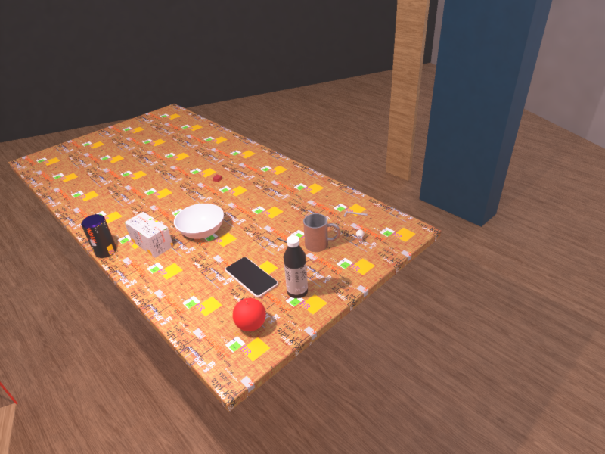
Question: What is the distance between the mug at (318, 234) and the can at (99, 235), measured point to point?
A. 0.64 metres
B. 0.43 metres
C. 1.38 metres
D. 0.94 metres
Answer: A

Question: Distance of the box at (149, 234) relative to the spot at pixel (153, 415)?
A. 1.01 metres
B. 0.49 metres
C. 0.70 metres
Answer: A

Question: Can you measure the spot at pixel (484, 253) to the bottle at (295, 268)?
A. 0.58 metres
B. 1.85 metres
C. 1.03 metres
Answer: B

